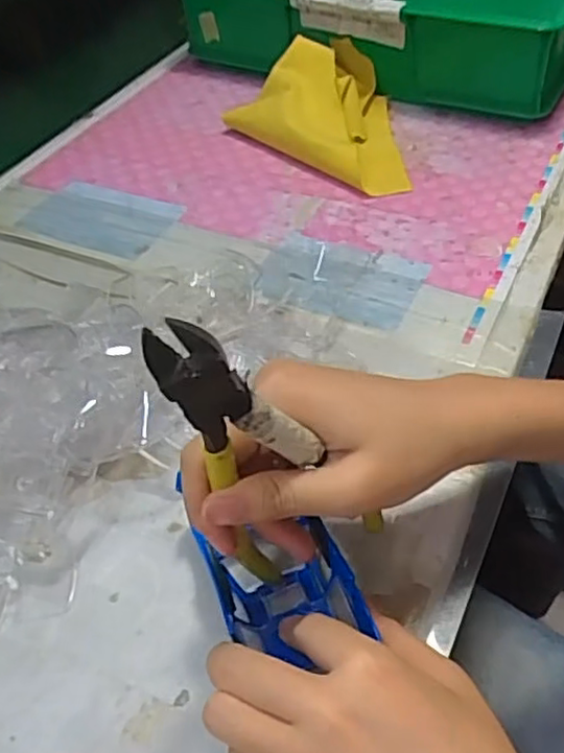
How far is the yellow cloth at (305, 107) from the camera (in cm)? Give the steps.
Edge pixels: (236, 106), (409, 191)
Actual span: about 15.5 cm
Span in the image = sqrt((409 - 236)^2 + (191 - 106)^2) = 193 px
Focal length: about 670 px
Depth = focal length * actual span / span in the image = 670 * 15.5 / 193 = 53.8 cm
